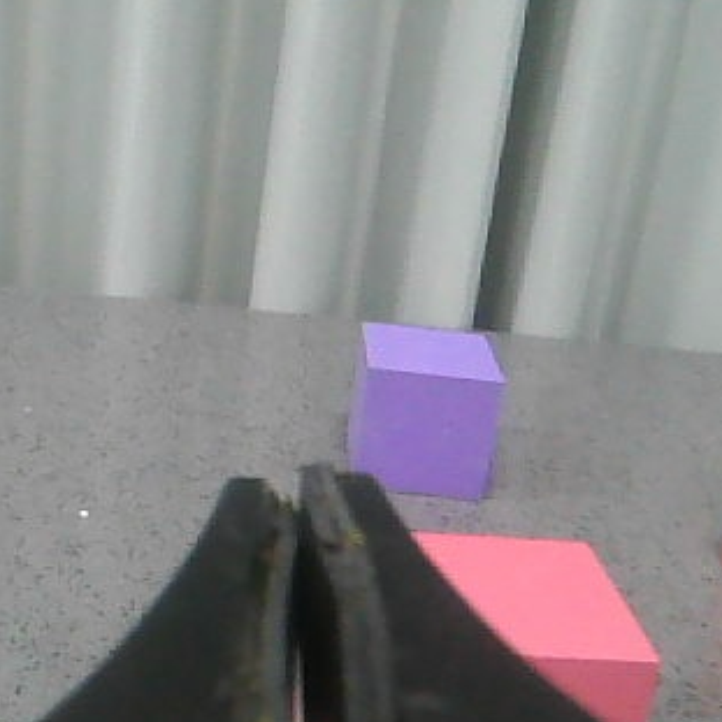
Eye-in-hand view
Input: If the picture were reflected across its vertical centre line, is the pinkish-red block at pixel (x=549, y=609) then to the right or left of the purple block at pixel (x=430, y=405)?
[a] right
[b] left
Output: [b] left
Input: Which side edge of the image does the pinkish-red block at pixel (x=549, y=609) fail to be nearer to than the purple block at pixel (x=430, y=405), left or right?
[a] right
[b] left
Output: [b] left
Input: If the camera's view of one object were obstructed by the other after lining them up, which would be doing the obstructing, the pinkish-red block at pixel (x=549, y=609) or the purple block at pixel (x=430, y=405)?
[a] the purple block
[b] the pinkish-red block
Output: [b] the pinkish-red block
